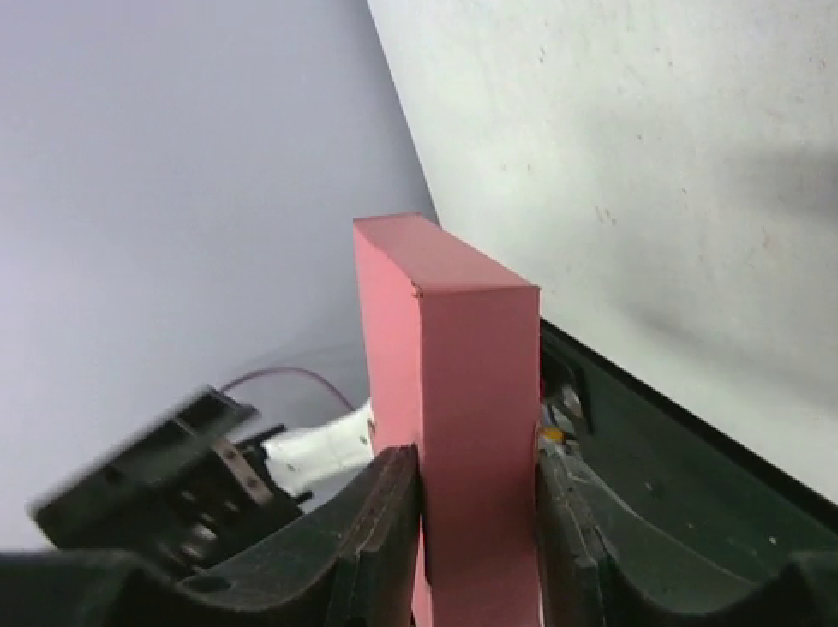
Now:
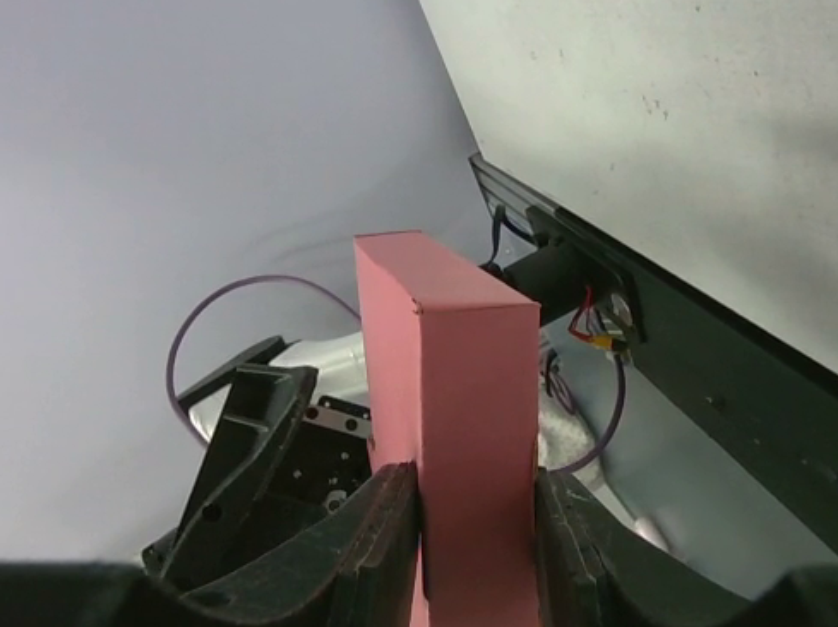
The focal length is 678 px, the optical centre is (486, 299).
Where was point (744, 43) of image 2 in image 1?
[675, 166]
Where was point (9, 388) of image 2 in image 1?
out of view
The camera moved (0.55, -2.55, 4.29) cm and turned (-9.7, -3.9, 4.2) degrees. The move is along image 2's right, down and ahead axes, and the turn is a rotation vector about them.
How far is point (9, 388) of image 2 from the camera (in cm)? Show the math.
Match in image 1: out of view, so can't triangulate
Estimated depth ≈ 72.5 cm
